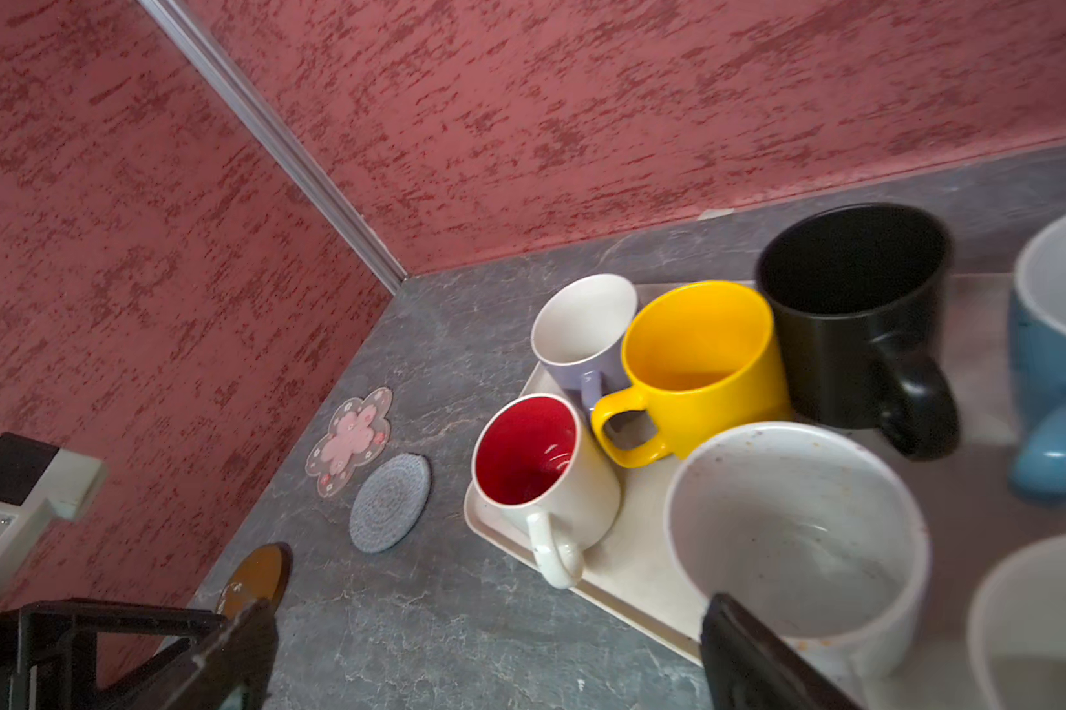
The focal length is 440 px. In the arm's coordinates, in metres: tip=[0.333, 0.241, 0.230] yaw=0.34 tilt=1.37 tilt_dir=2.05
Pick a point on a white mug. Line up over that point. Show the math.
White mug: pixel (561, 521)
Spot straight below the gripper: below the picture
Offset right in the picture ~ -0.038 m
Offset up in the picture ~ 0.115 m
Picture right, in the arm's axes = (cos(yaw), sin(yaw)) = (cos(0.34), sin(0.34)) = (0.943, 0.333)
Picture up, in the arm's axes = (-sin(yaw), cos(yaw)) = (-0.333, 0.943)
Move = offset right * picture right + offset up * picture up = -0.038 * (0.943, 0.333) + 0.115 * (-0.333, 0.943) = (-0.074, 0.096) m
Goal = tip + move = (0.333, 0.241) + (-0.074, 0.096) = (0.259, 0.337) m
Length of the move = sqrt((-0.074)**2 + 0.096**2) = 0.121 m
Lined up before the move (within 0.02 m)? 0.121 >= 0.02, so no
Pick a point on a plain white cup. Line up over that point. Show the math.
Plain white cup: pixel (794, 518)
Spot straight below the gripper: below the picture
Offset right in the picture ~ 0.084 m
Offset up in the picture ~ 0.099 m
Picture right, in the arm's axes = (cos(yaw), sin(yaw)) = (cos(0.34), sin(0.34)) = (0.943, 0.333)
Picture up, in the arm's axes = (-sin(yaw), cos(yaw)) = (-0.333, 0.943)
Move = offset right * picture right + offset up * picture up = 0.084 * (0.943, 0.333) + 0.099 * (-0.333, 0.943) = (0.046, 0.121) m
Goal = tip + move = (0.333, 0.241) + (0.046, 0.121) = (0.379, 0.362) m
Length of the move = sqrt(0.046**2 + 0.121**2) = 0.129 m
Lined up before the move (within 0.02 m)? 0.129 >= 0.02, so no
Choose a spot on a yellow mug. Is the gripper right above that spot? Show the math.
Yellow mug: pixel (681, 327)
Spot straight below the gripper: below the picture
Offset right in the picture ~ 0.076 m
Offset up in the picture ~ 0.200 m
Picture right, in the arm's axes = (cos(yaw), sin(yaw)) = (cos(0.34), sin(0.34)) = (0.943, 0.333)
Picture up, in the arm's axes = (-sin(yaw), cos(yaw)) = (-0.333, 0.943)
Move = offset right * picture right + offset up * picture up = 0.076 * (0.943, 0.333) + 0.200 * (-0.333, 0.943) = (0.005, 0.214) m
Goal = tip + move = (0.333, 0.241) + (0.005, 0.214) = (0.338, 0.455) m
Length of the move = sqrt(0.005**2 + 0.214**2) = 0.214 m
Lined up (within 0.02 m)? 0.214 >= 0.02, so no
